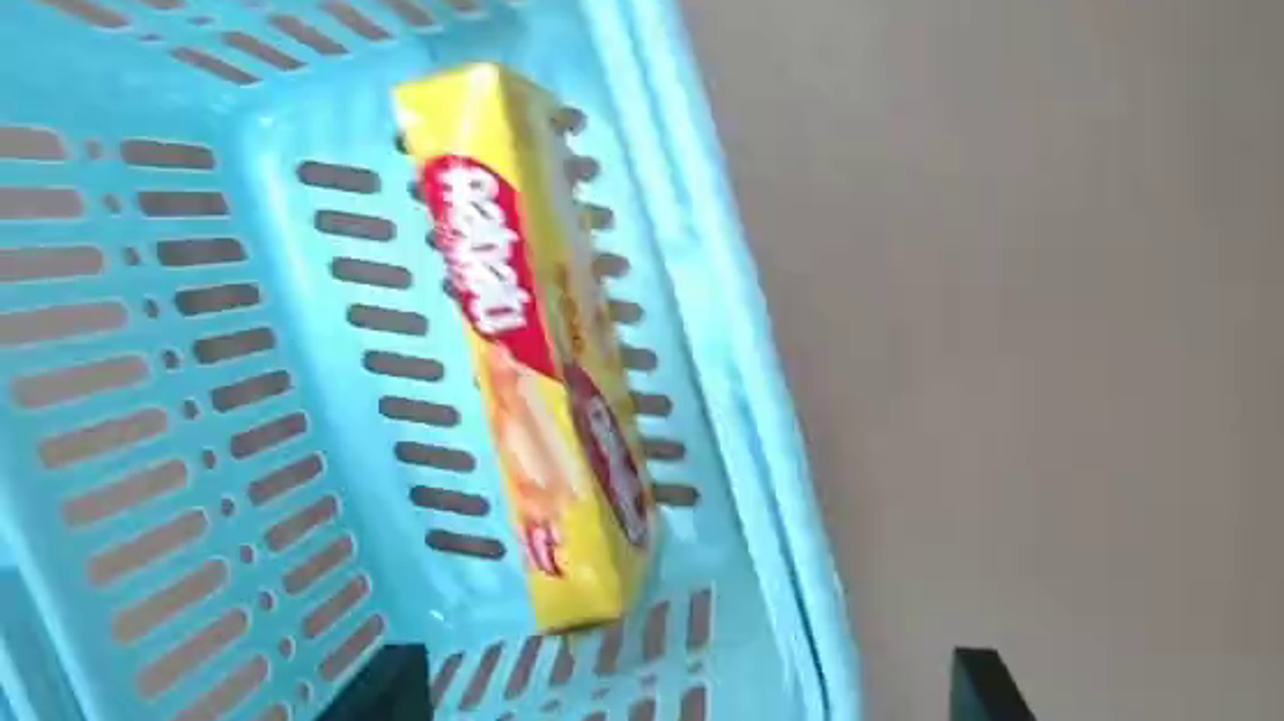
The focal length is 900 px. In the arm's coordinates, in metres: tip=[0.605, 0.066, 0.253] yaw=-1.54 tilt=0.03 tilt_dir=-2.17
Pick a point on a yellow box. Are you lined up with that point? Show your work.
Yellow box: at (486, 139)
Spot straight below the gripper: (722, 403)
Error right in the image ≈ -0.076 m
Error up in the image ≈ 0.107 m
Image right, in the arm's axes = (cos(yaw), sin(yaw)) = (cos(-1.54), sin(-1.54)) = (0.031, -1.000)
Image up, in the arm's axes = (-sin(yaw), cos(yaw)) = (1.000, 0.031)
Move = error right × image right + error up × image up = -0.076 × (0.031, -1.000) + 0.107 × (1.000, 0.031) = (0.105, 0.079) m
New position = tip + move = (0.605, 0.066) + (0.105, 0.079) = (0.710, 0.145) m
Length of the move = √(0.105² + 0.079²) = 0.131 m
Lined up (within 0.02 m)? 0.131 ≥ 0.02, so no
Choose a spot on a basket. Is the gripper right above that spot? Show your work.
Basket: at (248, 491)
Spot straight below the gripper: (722, 403)
Error right in the image ≈ -0.180 m
Error up in the image ≈ -0.020 m
Image right, in the arm's axes = (cos(yaw), sin(yaw)) = (cos(-1.54), sin(-1.54)) = (0.031, -1.000)
Image up, in the arm's axes = (-sin(yaw), cos(yaw)) = (1.000, 0.031)
Move = error right × image right + error up × image up = -0.180 × (0.031, -1.000) + (-0.020) × (1.000, 0.031) = (-0.026, 0.179) m
New position = tip + move = (0.605, 0.066) + (-0.026, 0.179) = (0.579, 0.245) m
Length of the move = √((-0.026)² + 0.179²) = 0.181 m
Lined up (within 0.02 m)? 0.181 ≥ 0.02, so no
